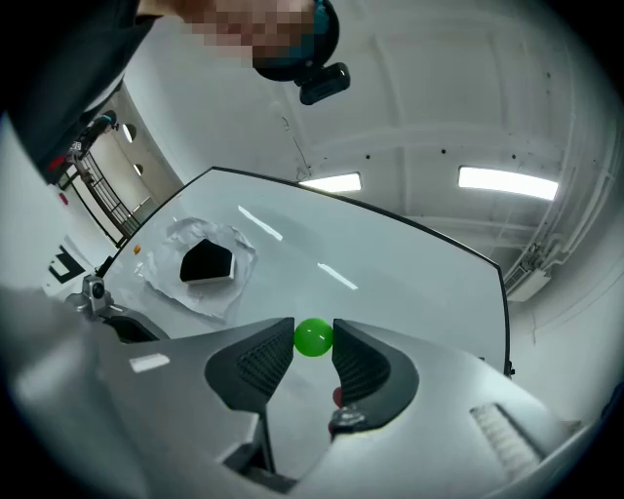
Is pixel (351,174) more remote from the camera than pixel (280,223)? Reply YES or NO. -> YES
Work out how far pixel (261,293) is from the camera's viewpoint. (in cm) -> 25.2
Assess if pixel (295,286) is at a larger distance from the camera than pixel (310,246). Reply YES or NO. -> NO
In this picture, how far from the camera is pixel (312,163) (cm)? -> 234.7
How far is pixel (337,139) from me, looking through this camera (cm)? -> 195.7
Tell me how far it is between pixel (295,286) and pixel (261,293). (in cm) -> 6.4
